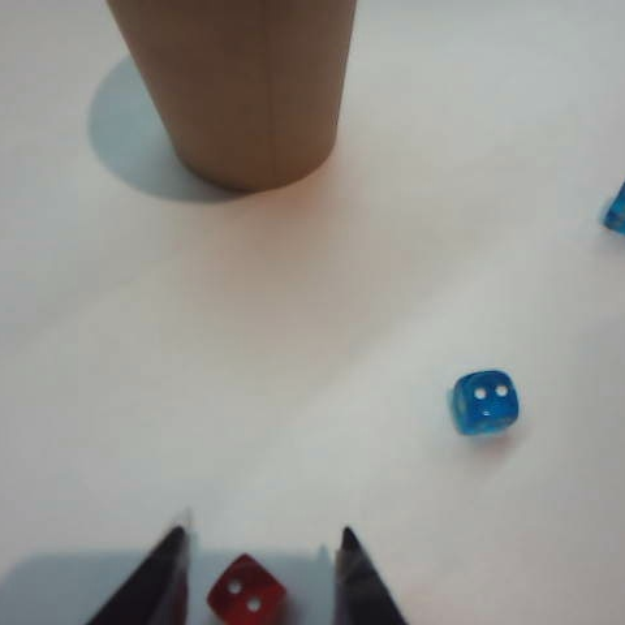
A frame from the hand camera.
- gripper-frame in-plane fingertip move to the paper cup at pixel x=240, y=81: 0.009 m to the left, 0.060 m up
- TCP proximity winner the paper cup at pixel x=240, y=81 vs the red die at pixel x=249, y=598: the red die
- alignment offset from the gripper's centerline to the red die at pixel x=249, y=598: 0.004 m to the left, 0.021 m down
